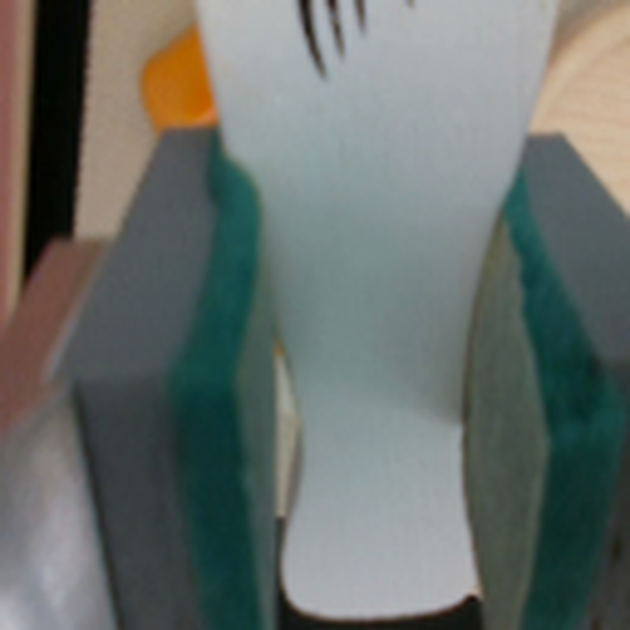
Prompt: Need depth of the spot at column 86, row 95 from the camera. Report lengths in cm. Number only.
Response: 28

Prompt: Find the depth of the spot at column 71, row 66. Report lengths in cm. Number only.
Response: 27

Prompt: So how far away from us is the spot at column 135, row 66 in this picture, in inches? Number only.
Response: 11

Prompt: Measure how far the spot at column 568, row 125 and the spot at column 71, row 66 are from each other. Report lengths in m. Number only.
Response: 0.24

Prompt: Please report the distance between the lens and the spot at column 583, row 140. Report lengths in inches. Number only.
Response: 12

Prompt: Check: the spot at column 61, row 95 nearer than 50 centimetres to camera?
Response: yes

